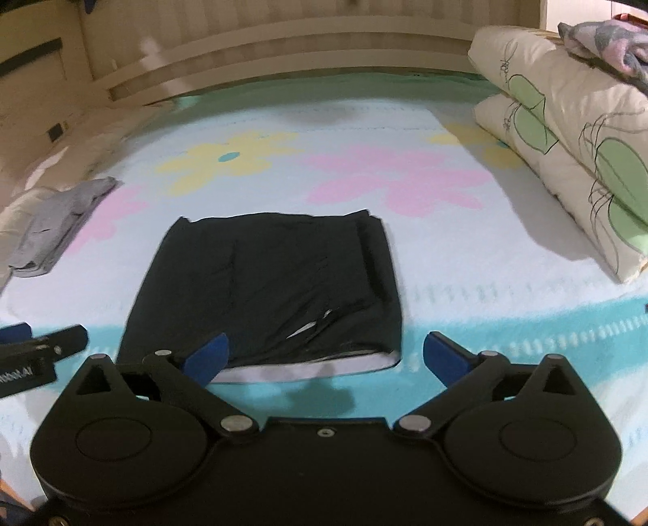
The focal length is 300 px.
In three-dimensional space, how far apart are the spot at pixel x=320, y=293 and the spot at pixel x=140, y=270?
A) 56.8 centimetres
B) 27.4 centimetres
B
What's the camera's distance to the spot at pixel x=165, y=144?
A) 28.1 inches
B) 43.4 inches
A
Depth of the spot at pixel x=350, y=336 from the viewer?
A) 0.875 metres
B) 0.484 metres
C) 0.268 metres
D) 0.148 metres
C
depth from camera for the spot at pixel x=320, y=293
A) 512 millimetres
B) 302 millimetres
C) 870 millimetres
B
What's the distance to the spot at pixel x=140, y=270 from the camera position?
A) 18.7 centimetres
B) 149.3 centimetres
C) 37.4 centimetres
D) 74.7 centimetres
C
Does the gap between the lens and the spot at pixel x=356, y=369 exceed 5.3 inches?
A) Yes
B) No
A
